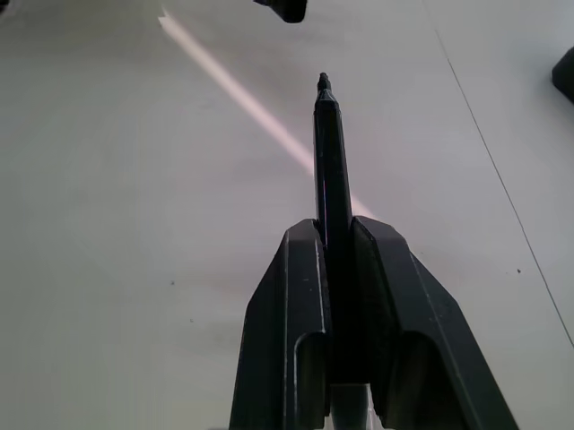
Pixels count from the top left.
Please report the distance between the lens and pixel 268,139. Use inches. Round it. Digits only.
10

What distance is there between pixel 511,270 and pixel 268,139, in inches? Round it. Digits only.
8

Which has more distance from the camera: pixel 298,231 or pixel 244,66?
pixel 244,66

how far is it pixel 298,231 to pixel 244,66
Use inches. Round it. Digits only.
10

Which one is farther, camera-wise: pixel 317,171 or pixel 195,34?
pixel 195,34

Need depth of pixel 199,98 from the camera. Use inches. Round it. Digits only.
10

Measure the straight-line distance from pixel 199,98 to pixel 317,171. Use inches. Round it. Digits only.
7

